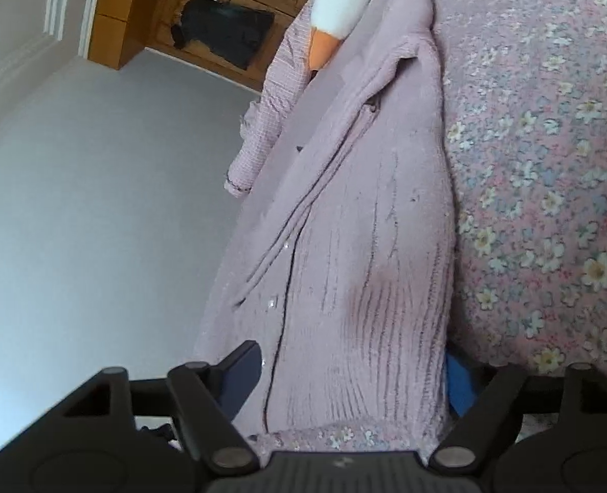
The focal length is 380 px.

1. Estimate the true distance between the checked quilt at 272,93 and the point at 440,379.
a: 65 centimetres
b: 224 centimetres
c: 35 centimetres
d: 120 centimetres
d
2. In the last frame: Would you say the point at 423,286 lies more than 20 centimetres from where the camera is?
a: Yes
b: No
b
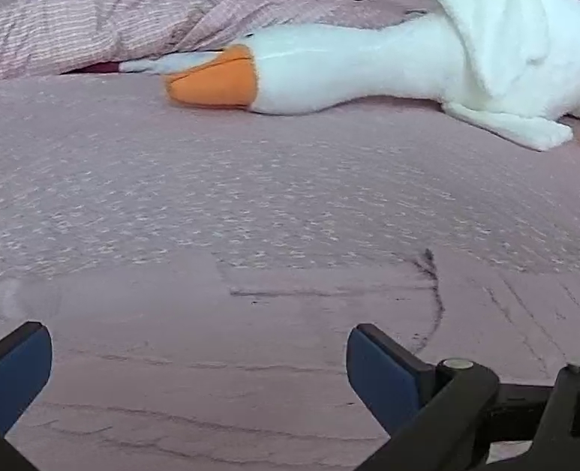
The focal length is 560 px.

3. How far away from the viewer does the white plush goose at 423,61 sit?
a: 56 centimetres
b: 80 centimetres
b
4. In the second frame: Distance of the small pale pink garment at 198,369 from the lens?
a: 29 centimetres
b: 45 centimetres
a
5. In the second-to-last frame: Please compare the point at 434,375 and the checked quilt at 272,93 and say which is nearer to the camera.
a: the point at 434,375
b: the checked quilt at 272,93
a
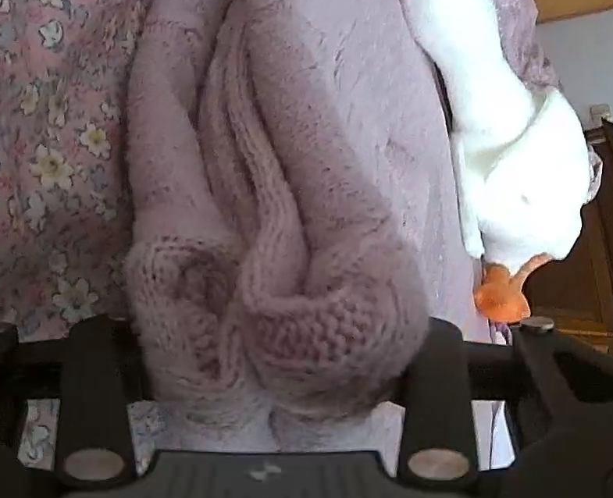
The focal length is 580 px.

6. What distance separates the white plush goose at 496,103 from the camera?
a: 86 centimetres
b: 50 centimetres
a
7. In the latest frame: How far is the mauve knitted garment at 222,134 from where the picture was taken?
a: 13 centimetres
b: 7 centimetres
a
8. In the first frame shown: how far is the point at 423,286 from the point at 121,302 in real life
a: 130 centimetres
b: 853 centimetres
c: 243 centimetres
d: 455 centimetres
c
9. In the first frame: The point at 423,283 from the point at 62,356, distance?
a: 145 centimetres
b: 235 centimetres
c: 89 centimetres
b
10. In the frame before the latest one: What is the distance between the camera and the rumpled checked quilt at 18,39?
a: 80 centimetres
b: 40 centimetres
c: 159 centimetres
a
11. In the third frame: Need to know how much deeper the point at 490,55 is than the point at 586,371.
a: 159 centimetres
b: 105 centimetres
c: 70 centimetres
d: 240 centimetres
c
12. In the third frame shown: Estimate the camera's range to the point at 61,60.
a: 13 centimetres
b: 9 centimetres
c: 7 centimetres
a
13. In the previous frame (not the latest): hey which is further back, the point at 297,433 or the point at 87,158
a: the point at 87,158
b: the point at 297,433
a
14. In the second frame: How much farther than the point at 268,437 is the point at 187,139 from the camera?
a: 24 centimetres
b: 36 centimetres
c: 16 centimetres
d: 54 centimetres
b
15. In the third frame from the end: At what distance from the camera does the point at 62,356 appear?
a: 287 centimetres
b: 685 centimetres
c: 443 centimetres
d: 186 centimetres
d
